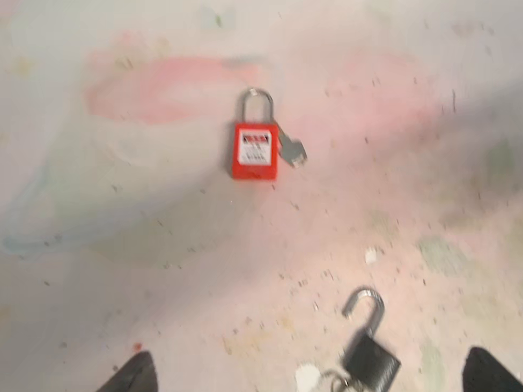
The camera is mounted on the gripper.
Question: If the red plastic safety padlock near (253, 162) slid steadily rightward across the picture while the curved steel shackle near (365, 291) stayed put, would their side-to-side gap shrink at first?
Answer: yes

Question: Which direction of camera yaw, right or left, would bring the curved steel shackle closer to the middle of the image?
Answer: right

Question: After the red plastic safety padlock near (253, 162) and the black padlock near (368, 361) trade places, the black padlock near (368, 361) ends up on which side of where it started in the image, left or right?
Answer: left

